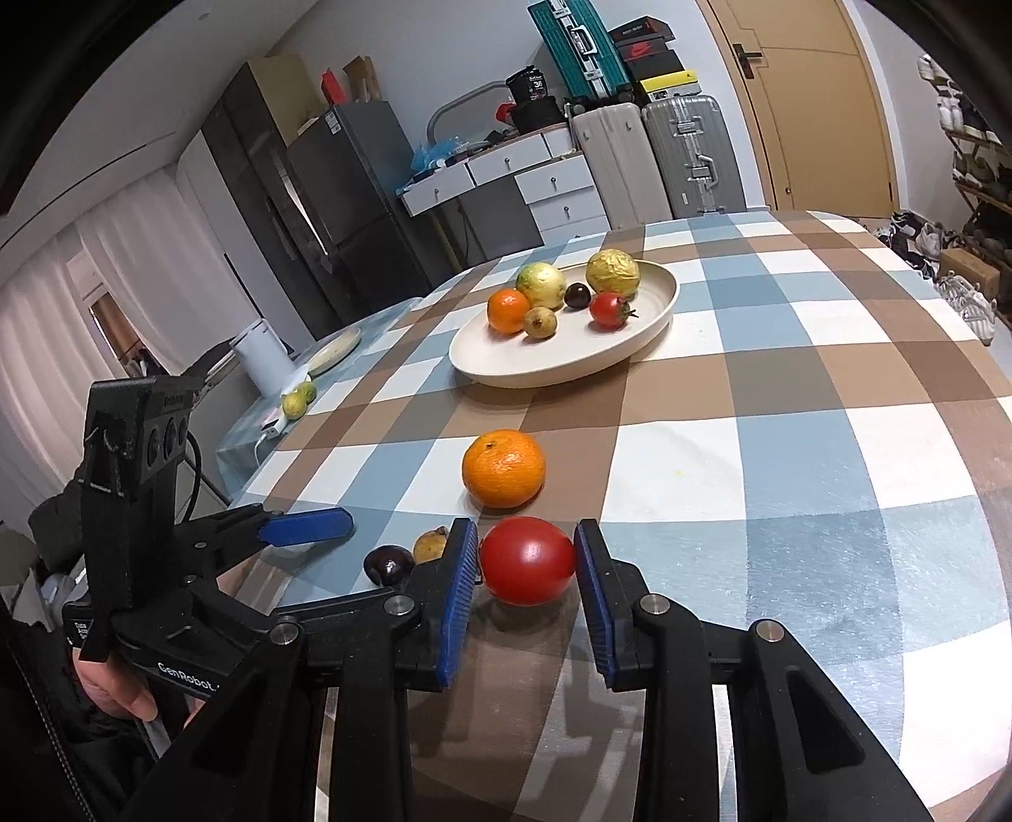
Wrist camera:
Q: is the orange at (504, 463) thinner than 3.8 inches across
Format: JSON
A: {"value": true}
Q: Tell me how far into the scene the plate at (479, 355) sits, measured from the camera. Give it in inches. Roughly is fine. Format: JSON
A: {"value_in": 13}
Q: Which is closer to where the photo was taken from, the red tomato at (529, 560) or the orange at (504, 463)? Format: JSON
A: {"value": "red tomato"}
